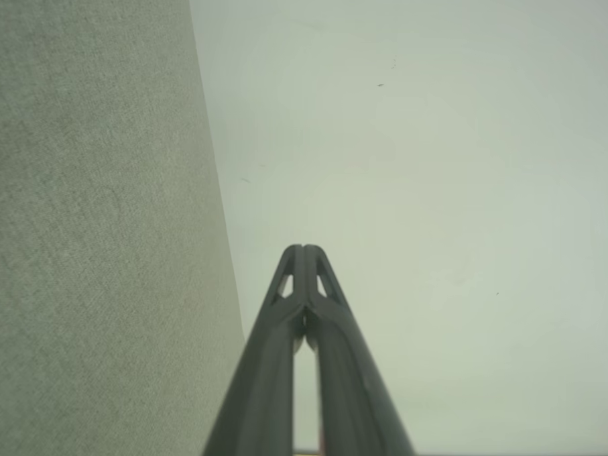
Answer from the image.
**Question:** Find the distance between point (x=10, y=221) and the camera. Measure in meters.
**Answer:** 0.128 meters

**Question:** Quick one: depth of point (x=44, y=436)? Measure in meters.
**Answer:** 0.146 meters

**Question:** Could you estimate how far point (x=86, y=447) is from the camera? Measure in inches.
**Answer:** 6.9 inches

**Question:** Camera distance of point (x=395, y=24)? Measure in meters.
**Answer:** 0.423 meters

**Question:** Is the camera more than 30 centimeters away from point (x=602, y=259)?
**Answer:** yep

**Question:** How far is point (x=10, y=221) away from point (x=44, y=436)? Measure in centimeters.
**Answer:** 10.9 centimeters

